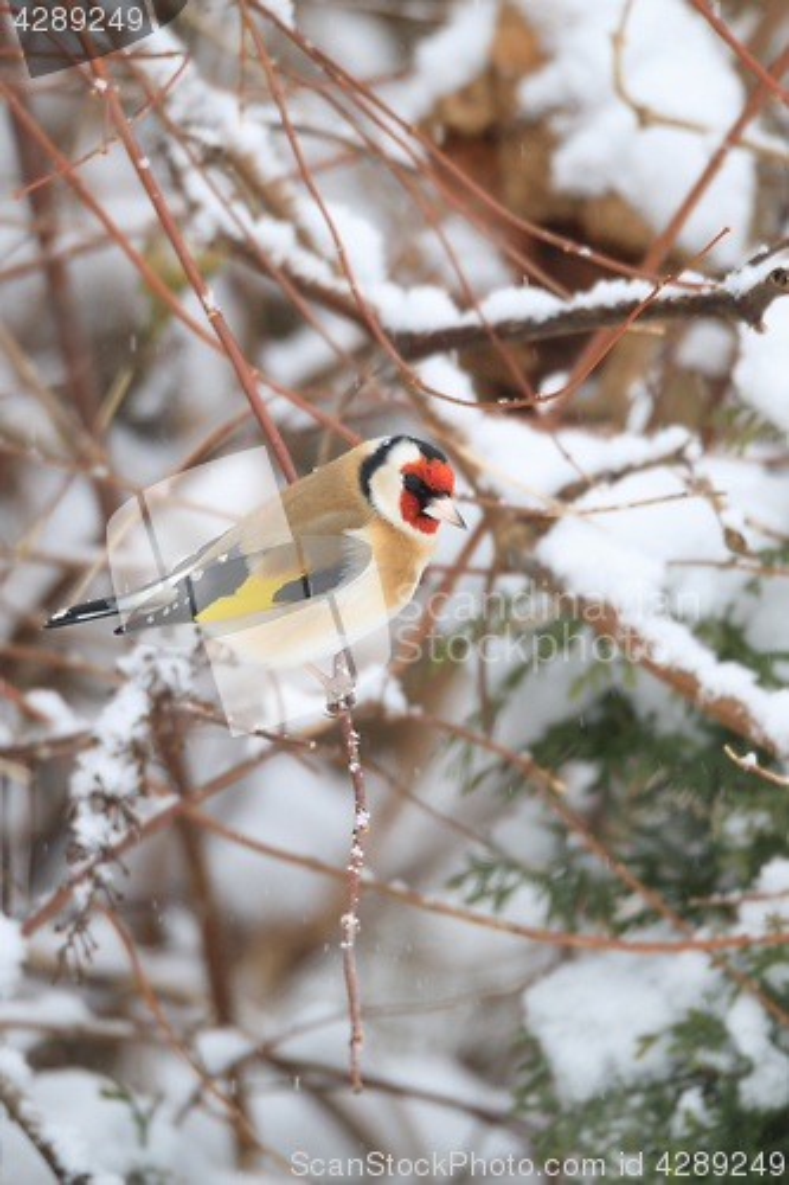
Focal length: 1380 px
How wide should I open the fingers to get around the european goldfinch at (306, 560)? Report lengths in mm. Answer in a sentence.
A grasp on the european goldfinch at (306, 560) requires a jaw opening of about 40 mm.

Looking at this photo, what's the depth of the european goldfinch at (306, 560)? Report lengths in mm. Answer in a sentence.
The estimated depth of the european goldfinch at (306, 560) from the camera is 342 mm.

